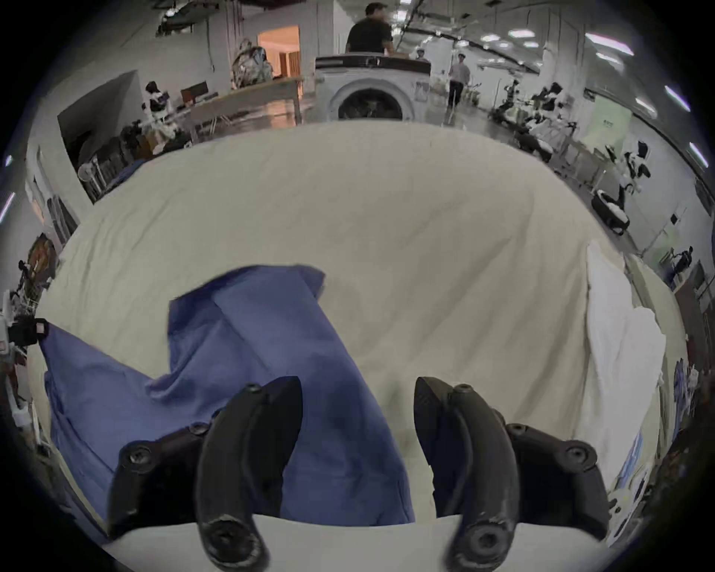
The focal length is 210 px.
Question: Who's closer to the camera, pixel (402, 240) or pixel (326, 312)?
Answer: pixel (326, 312)

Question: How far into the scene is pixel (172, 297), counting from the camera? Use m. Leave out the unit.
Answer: 0.181

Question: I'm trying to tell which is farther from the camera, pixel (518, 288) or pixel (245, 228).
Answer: pixel (245, 228)

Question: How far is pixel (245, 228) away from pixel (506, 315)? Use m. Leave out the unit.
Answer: 0.304

